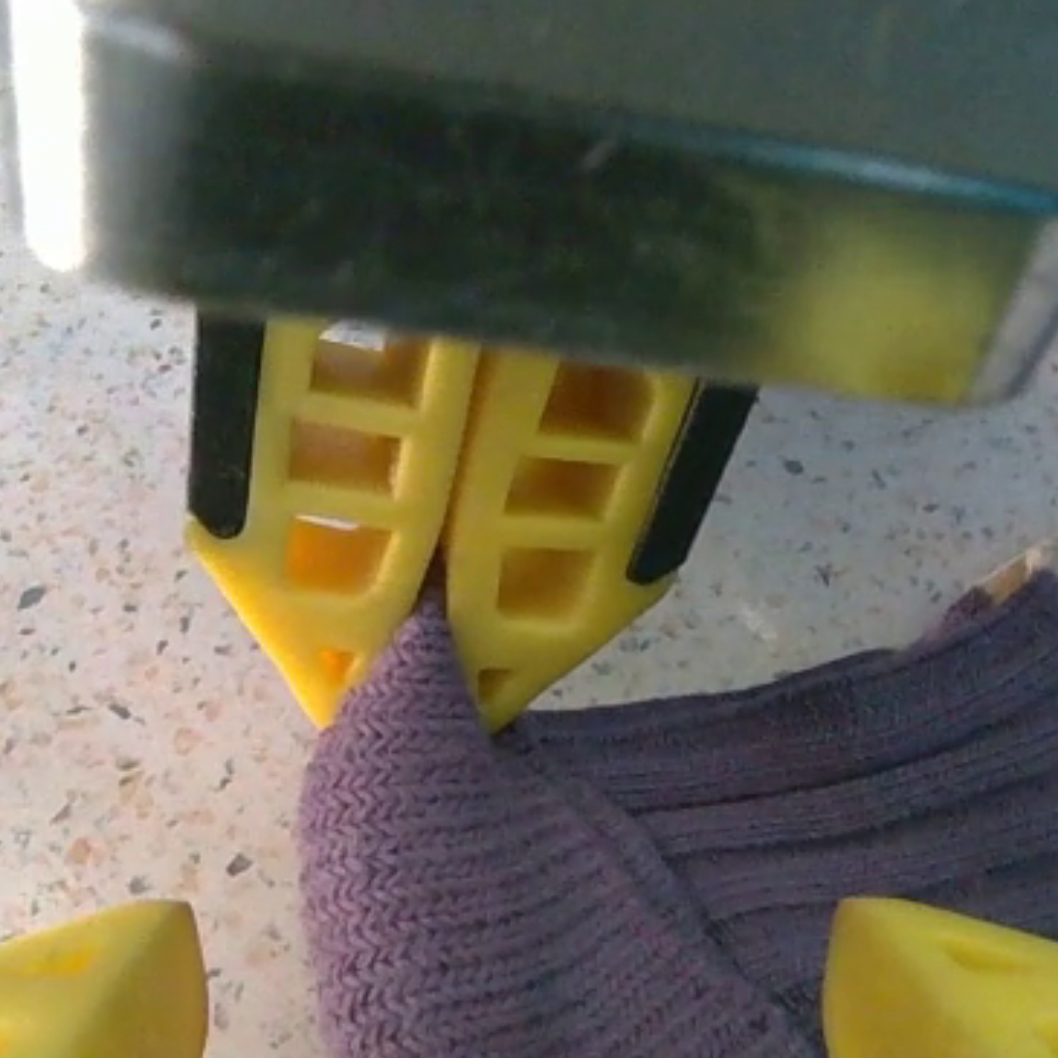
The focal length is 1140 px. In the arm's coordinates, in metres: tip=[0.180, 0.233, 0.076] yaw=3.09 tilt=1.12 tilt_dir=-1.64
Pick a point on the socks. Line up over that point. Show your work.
Socks: pixel (726, 905)
Spot straight below the gripper: (513, 960)
Offset right in the image: about 0.029 m
Offset up in the image: about 0.024 m
Image right, in the arm's axes = (cos(yaw), sin(yaw)) = (cos(3.09), sin(3.09)) = (-0.999, 0.052)
Image up, in the arm's axes = (-sin(yaw), cos(yaw)) = (-0.052, -0.999)
Move = offset right * image right + offset up * image up = 0.029 * (-0.999, 0.052) + 0.024 * (-0.052, -0.999) = (-0.030, -0.022) m
Target = tip + move = (0.180, 0.233) + (-0.030, -0.022) = (0.150, 0.211) m
Distance to move = sqrt((-0.030)^2 + (-0.022)^2) = 0.037 m
Lined up already (within 0.02 m)? 0.037 >= 0.02, so no
